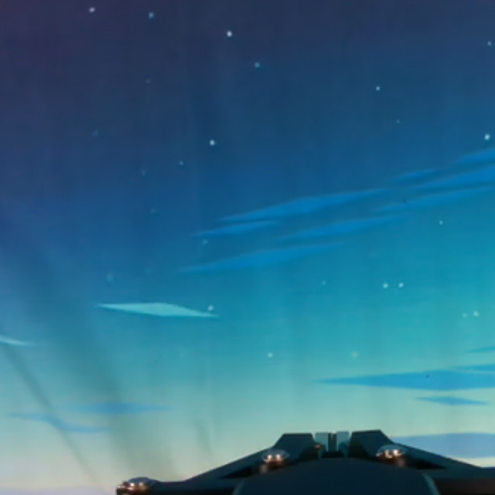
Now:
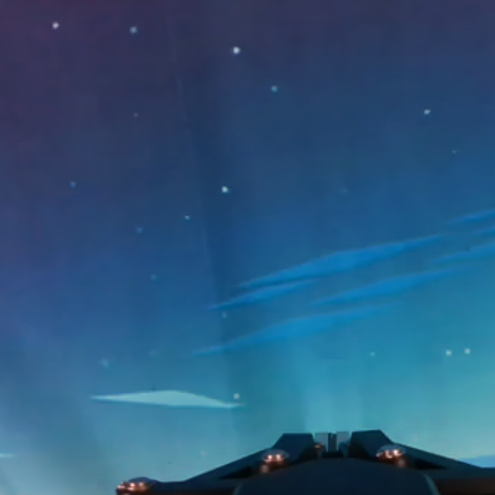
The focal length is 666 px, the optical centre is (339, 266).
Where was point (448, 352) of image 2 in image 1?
[384, 285]
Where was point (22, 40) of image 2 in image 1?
[63, 20]
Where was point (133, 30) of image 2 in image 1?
[150, 15]
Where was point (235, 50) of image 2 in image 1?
[228, 34]
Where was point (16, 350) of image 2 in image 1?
[41, 263]
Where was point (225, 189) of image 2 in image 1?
[212, 142]
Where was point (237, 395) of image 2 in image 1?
[211, 307]
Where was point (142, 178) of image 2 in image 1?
[147, 131]
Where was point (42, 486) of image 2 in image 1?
[53, 374]
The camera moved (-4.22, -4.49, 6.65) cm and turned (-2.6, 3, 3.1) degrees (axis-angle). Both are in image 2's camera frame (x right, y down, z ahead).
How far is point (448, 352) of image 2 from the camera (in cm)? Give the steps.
Match in image 1: (384, 285)
Lens distortion: small
Without the rotation = (384, 285) rotated by (2.6, -3, -3.1) degrees = (349, 253)
Parallax in x = 349 − 448 = -99 px
Pixels from centre = 349 − 339 = 10 px
Depth = (focal length × move right − pixels from centre × move ahead) / parallax = (666 × (-4.22) − 10 × 6.65) / (-99) = (-2810.52 − 66.5) / (-99) = -2877.02 / (-99) = 29.1 cm
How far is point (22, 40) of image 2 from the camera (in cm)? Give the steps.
Match in image 1: (63, 20)
Lens distortion: small
Without the rotation = (63, 20) rotated by (2.6, -3, -3.1) degrees = (1, -4)
Parallax in y = -4 − 40 = -44 px
Pixels from centre = -4 − 266 = -270 px
Depth = (focal length × move down − pixels from centre × move ahead) / parallax = (666 × (-4.49) − (-270) × 6.65) / (-44) = (-2990.34 − (-1795.5)) / (-44) = -1194.84 / (-44) = 27.2 cm
